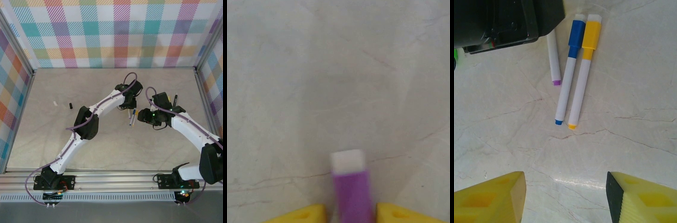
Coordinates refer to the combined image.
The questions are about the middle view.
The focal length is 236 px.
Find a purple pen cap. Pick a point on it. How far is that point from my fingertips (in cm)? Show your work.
Where the fingertips would meet: at (350, 215), depth ≈ 9.3 cm
Purple pen cap: at (352, 191), depth ≈ 8.6 cm
Ahead = object depth - fingertip depth = 8.6 - 9.3 = -0.7 cm
Right of the fingertips ≈ 0.1 cm
Down from the fingertips ≈ -1.1 cm
Distance = √(ahead² + right² + down²) = √((-0.7)² + 0.1² + (-1.1)²) = 1.3 cm
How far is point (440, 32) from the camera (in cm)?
8.9
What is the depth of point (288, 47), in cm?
8.4
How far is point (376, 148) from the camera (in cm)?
9.2
